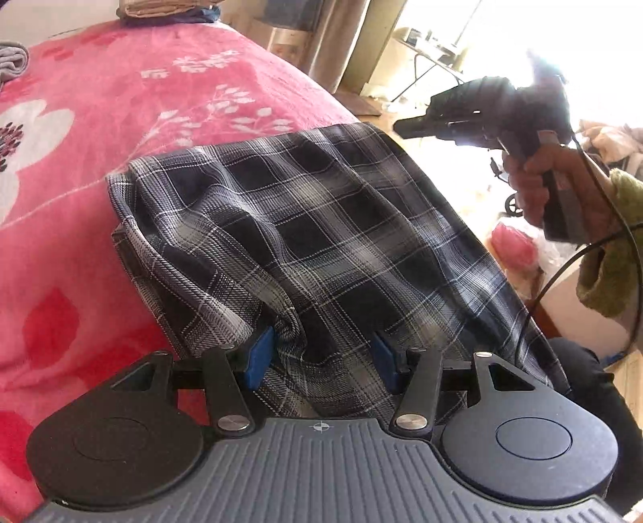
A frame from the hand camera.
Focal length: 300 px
How far is the pink blanket at (x=121, y=121) from where the picture was taken? No need to be exact.
About 22 cm.
What's the z-distance of the shirt at (x=322, y=241) from the camera? No need to be exact.
About 20 cm.
From the camera, how far is the bed at (x=121, y=101)? No need to be exact.
About 24 cm.
Depth reading at the point at (x=433, y=23)? No need to be exact.
About 128 cm.
The point at (x=263, y=278) — depth? No need to be exact.
About 17 cm.
Is the point at (x=263, y=75) nearer to the camera than the point at (x=245, y=212), or the other way round?
The point at (x=245, y=212).
dist the shirt at (x=322, y=241) to the pink blanket at (x=121, y=121)? No need to be exact.
About 23 cm.
